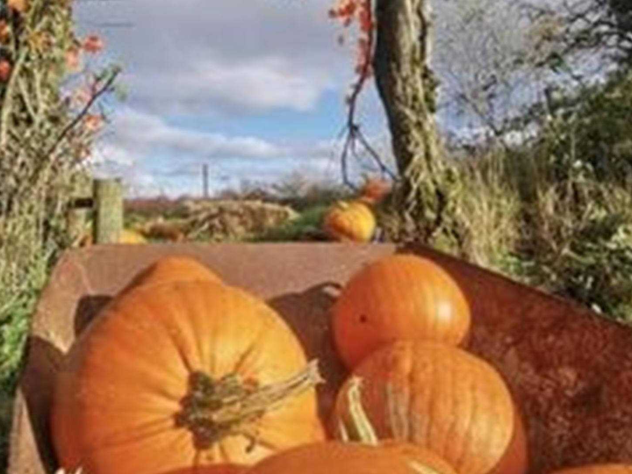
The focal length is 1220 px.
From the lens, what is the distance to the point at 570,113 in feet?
37.8

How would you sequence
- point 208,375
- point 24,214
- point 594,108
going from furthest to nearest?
point 594,108 → point 24,214 → point 208,375

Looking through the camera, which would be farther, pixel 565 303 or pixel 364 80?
pixel 364 80

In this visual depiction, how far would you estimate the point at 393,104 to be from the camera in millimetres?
6463

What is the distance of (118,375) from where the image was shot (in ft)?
7.55

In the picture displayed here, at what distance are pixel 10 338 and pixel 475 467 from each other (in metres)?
2.59

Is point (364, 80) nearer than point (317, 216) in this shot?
Yes

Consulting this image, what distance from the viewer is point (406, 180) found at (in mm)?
6397

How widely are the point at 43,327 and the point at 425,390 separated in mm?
917

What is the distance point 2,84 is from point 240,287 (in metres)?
2.71

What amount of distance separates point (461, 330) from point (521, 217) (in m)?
6.15

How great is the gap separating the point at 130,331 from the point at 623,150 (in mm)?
8677

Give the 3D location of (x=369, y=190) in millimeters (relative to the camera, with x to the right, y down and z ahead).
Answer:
(485, -421, 11132)

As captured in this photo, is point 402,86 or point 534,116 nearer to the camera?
point 402,86

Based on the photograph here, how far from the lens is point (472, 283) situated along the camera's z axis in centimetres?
322

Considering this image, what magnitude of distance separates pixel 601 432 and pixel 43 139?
3.50 metres

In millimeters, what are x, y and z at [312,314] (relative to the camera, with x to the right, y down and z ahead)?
(-11, 222, 3531)

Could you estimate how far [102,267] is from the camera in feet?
11.0

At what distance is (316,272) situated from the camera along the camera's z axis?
3.66m

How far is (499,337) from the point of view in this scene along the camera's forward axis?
119 inches

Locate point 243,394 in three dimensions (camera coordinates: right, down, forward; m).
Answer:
(-0.13, 0.28, 2.14)

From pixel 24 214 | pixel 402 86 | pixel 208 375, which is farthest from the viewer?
pixel 402 86

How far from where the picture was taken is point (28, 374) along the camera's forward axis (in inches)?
101
